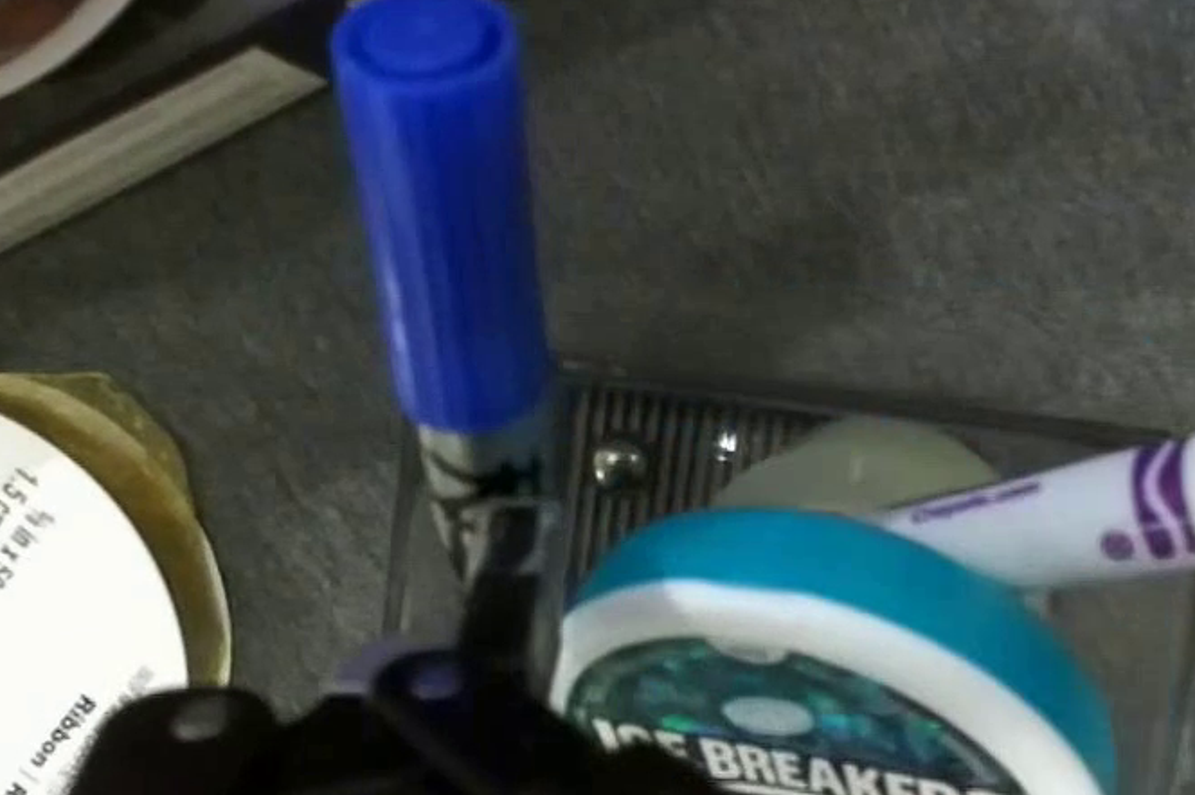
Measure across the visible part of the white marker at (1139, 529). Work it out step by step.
True size ≈ 1.4 cm
Edges: (1125, 450), (1148, 574)
Apparent size = √((1148 - 1125)² + (574 - 450)²) = 126 px
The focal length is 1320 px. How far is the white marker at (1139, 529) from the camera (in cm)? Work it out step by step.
Depth = focal length · true size / apparent size = 1320 · 1.4 / 126 = 14.7 cm
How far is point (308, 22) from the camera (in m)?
0.175
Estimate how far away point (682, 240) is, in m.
0.229
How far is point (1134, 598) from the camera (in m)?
0.238
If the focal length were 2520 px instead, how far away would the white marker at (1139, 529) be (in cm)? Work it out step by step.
Depth = focal length · true size / apparent size = 2520 · 1.4 / 126 = 28.0 cm
